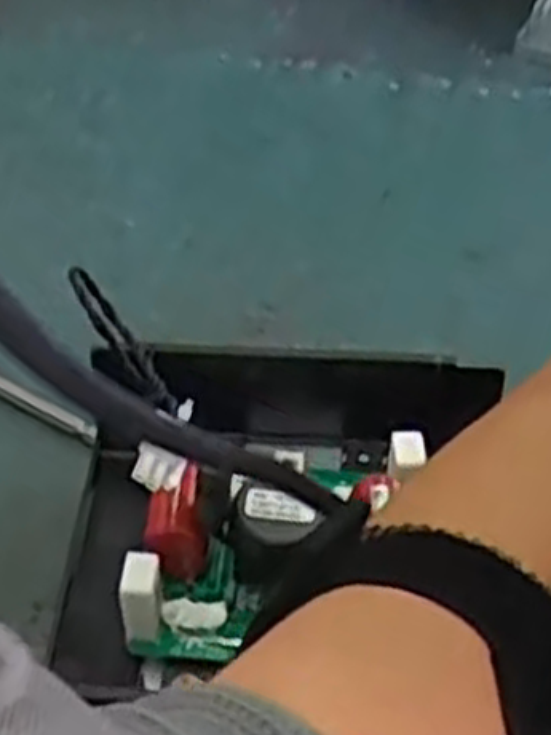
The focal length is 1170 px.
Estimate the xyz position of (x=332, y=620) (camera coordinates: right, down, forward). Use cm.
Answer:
(1.0, 4.3, 20.4)

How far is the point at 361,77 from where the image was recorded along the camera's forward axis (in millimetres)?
641

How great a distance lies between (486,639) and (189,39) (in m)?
0.54

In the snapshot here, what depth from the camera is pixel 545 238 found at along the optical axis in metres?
0.54

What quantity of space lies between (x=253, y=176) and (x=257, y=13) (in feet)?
0.59

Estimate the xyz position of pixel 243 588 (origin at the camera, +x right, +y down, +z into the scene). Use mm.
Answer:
(-10, 66, 354)

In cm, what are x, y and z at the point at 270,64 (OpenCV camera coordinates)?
(-0.3, -16.8, 64.9)

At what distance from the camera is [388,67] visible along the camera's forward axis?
0.64 meters

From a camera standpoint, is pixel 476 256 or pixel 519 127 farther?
pixel 519 127

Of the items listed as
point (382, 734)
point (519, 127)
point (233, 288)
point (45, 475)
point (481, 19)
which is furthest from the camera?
point (481, 19)

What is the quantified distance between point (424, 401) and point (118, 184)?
10.08 inches

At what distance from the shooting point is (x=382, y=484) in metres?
0.35

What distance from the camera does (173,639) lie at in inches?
13.48

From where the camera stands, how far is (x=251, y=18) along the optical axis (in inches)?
27.24

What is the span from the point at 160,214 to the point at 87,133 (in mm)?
96

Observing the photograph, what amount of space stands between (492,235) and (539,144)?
0.08m

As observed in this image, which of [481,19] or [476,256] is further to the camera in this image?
[481,19]

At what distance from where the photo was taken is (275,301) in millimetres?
506

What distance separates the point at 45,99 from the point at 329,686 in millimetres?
502

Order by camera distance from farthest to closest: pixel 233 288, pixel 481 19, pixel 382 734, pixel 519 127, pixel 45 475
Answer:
pixel 481 19, pixel 519 127, pixel 233 288, pixel 45 475, pixel 382 734

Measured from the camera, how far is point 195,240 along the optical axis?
0.54m

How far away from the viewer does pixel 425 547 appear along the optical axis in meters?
0.22

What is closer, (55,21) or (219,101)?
(219,101)
